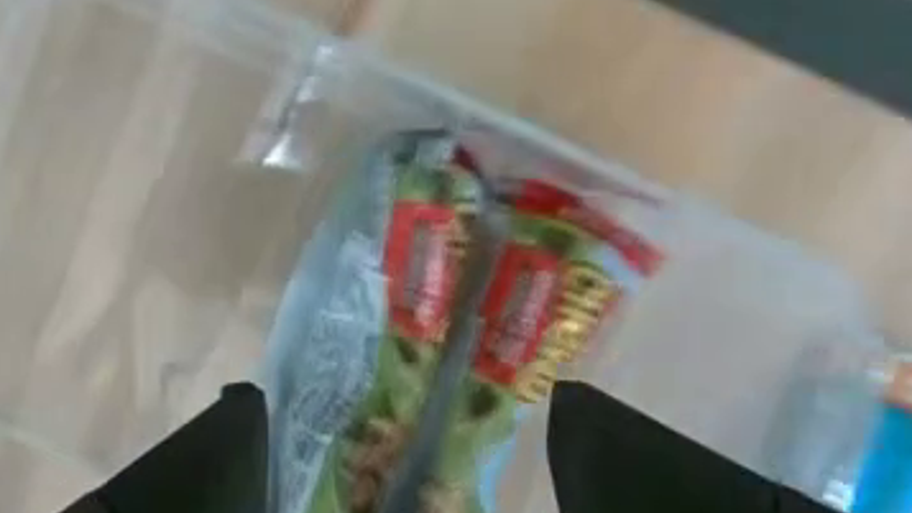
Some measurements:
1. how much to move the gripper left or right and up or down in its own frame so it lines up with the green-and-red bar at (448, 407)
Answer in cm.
To line the gripper up with the green-and-red bar at (448, 407) in its own frame, it should move 1.2 cm right and 3.6 cm down.
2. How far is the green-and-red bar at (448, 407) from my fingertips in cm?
The separation between the fingertips and the green-and-red bar at (448, 407) measures 8.1 cm.
